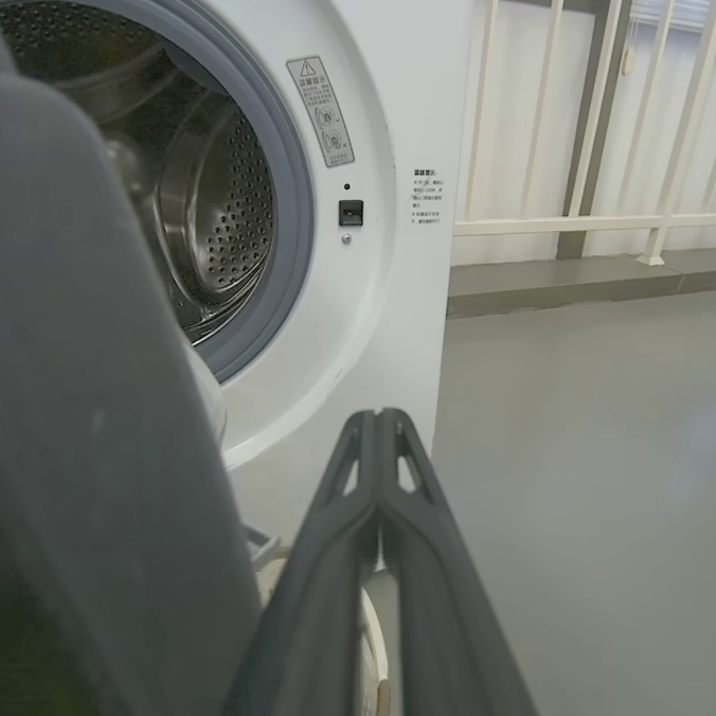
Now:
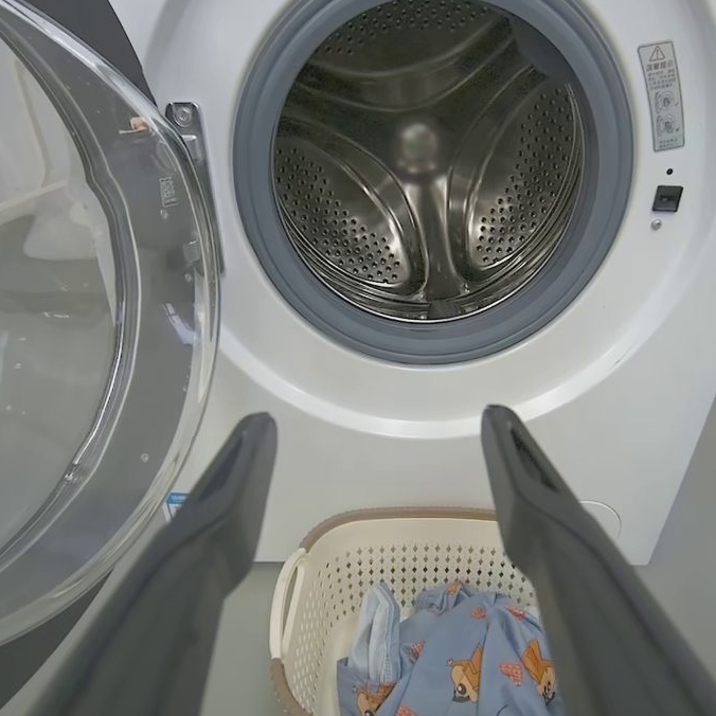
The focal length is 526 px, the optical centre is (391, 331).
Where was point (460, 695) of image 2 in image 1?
out of view
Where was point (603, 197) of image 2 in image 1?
[286, 216]
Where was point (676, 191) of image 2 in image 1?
[357, 205]
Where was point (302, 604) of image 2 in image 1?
out of view
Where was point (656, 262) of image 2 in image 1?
[356, 273]
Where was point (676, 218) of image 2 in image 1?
[363, 231]
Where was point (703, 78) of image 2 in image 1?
[358, 93]
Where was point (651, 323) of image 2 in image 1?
[362, 334]
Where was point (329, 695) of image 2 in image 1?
out of view
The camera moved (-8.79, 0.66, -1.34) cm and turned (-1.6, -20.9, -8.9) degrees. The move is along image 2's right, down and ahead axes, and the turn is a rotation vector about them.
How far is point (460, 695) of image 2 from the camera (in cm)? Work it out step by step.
Same point in image 1: out of view, so can't triangulate
Depth by eye: about 41.8 cm
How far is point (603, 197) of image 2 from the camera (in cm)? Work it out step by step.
Same point in image 1: (286, 216)
Lens distortion: small
Corrected for the turn = (286, 216) rotated by (1.6, 20.9, 8.9) degrees = (500, 200)
Shift in x = 500 - 603 = -103 px
Pixels from centre = 500 - 391 = 109 px
Depth = (focal length * move right - pixels from centre * move ahead) / shift = (526 * (-8.79) - 109 * (-1.34)) / (-103) = (-4623.54 - (-146.06)) / (-103) = -4477.48 / (-103) = 43.5 cm
